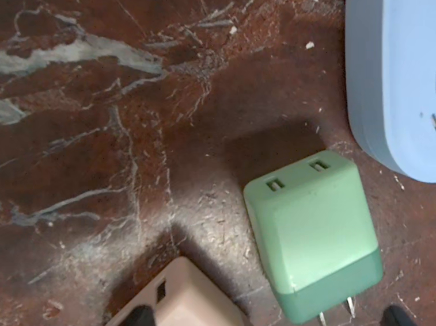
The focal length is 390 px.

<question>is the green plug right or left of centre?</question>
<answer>right</answer>
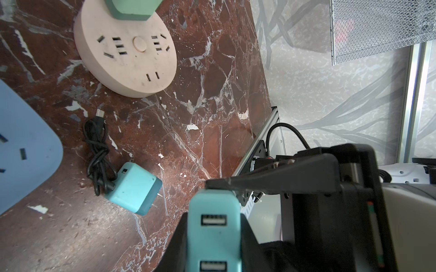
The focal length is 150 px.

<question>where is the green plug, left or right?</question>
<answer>left</answer>
